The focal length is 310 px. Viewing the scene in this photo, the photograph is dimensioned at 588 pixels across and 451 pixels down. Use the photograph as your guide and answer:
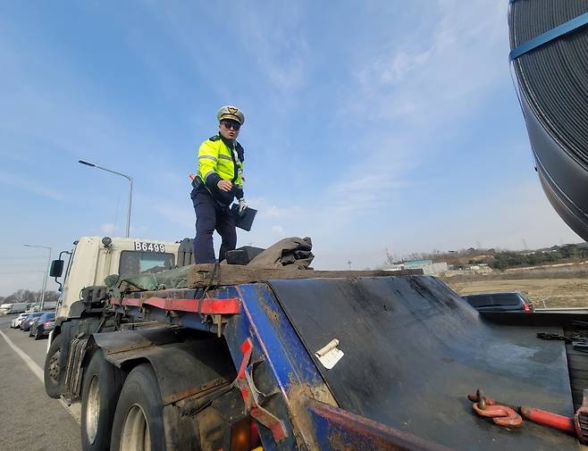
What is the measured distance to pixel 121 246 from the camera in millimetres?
5527

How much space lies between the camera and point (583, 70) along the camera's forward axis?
9.72 feet

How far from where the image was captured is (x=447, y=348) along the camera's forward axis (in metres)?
2.17

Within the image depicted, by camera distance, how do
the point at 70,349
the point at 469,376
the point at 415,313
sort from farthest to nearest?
the point at 70,349
the point at 415,313
the point at 469,376

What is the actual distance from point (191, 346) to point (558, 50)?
14.8 ft

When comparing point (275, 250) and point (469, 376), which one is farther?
point (275, 250)

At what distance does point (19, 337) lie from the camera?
2094 cm

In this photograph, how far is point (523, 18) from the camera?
3.56m

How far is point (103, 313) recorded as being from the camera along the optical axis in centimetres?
457

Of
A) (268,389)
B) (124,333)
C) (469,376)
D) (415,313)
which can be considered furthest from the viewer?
(124,333)

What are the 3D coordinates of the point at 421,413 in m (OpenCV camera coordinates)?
(0.58, 0.86, 1.39)

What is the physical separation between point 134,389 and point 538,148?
4947mm

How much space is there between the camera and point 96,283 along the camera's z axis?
207 inches

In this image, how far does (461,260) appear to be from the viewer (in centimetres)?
5747

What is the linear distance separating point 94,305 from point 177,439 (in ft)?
13.1

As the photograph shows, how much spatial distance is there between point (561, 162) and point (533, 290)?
77.0 ft

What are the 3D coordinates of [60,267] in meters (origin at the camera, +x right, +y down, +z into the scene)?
(-4.66, 0.84, 6.10)

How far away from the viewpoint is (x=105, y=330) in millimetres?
4434

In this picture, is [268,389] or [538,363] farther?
[538,363]

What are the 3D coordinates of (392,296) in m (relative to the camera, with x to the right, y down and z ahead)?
(0.76, 0.55, 2.36)

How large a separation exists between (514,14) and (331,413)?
4816 millimetres

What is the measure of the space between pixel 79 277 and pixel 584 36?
7.40 m

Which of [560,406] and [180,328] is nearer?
[560,406]
